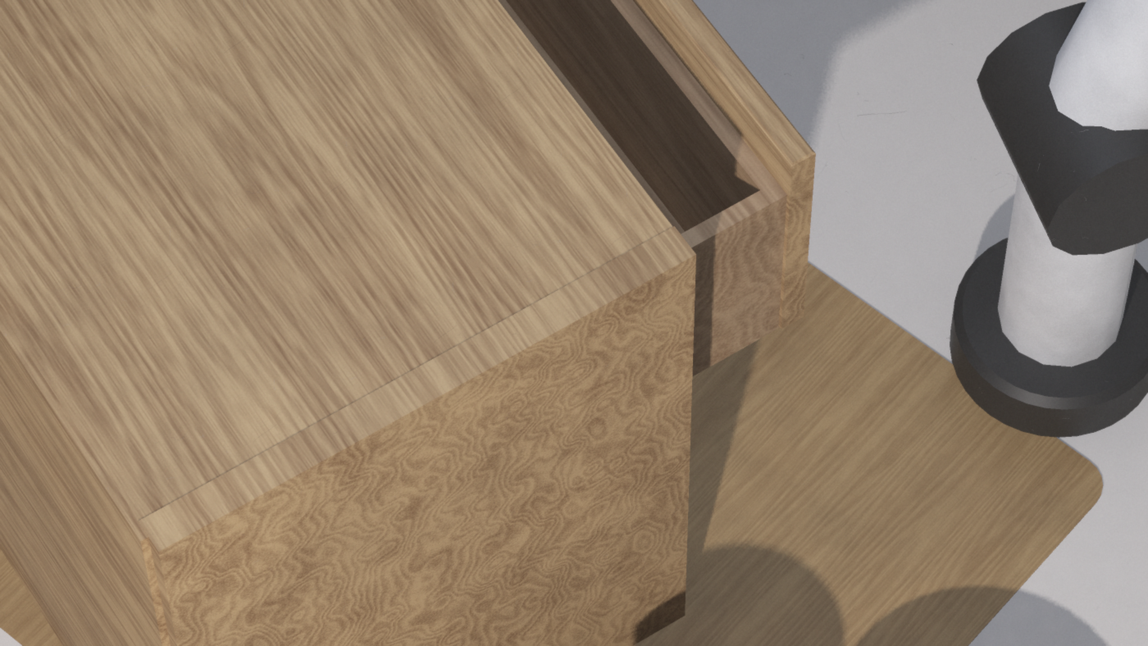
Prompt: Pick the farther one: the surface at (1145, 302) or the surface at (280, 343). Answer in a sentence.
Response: That would be the surface at (1145, 302).

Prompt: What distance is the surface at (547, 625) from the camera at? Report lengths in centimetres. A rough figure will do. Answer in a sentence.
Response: The surface at (547, 625) sits about 188 centimetres away.

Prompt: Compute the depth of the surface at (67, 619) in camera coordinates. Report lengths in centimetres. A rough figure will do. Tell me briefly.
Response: Close to 190 centimetres.

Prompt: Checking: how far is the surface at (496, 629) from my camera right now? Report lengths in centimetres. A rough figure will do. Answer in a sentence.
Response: The camera is 186 centimetres from the surface at (496, 629).

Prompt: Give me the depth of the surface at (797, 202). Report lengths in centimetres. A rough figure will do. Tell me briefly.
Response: Roughly 176 centimetres.

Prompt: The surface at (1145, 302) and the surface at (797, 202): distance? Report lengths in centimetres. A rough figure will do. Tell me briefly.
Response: Straight line: 31 centimetres.

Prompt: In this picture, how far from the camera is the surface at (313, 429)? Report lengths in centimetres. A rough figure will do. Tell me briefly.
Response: 165 centimetres.

